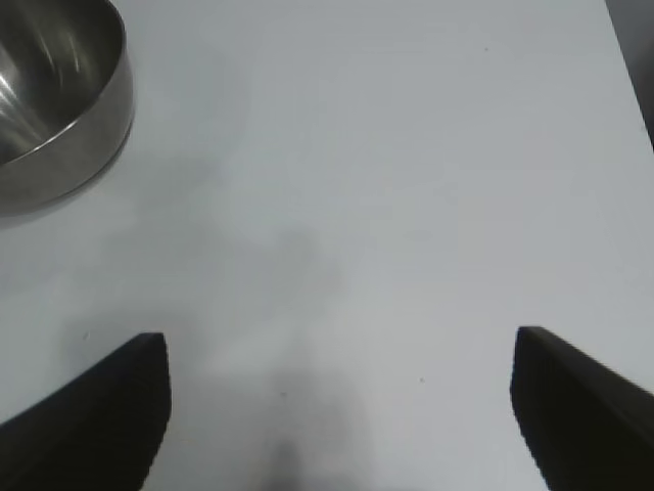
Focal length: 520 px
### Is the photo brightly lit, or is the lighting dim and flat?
The lighting is rather dim and flat, with soft, faint shadows.

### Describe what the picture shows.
A mostly empty pale grey-white surface is seen from above, with part of a round metal container at the top left and two dark gripper fingers at the bottom corners.

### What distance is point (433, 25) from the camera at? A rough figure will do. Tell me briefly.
Somewhere near 0.50 m.

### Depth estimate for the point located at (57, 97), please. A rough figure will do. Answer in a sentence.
It's about 0.42 m away.

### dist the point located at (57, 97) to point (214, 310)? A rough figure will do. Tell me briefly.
Approximately 0.23 m.

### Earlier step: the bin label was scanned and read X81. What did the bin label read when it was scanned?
The bin label read X81.

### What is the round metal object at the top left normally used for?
It is an open container like a bowl, normally used for holding things such as food or other items.

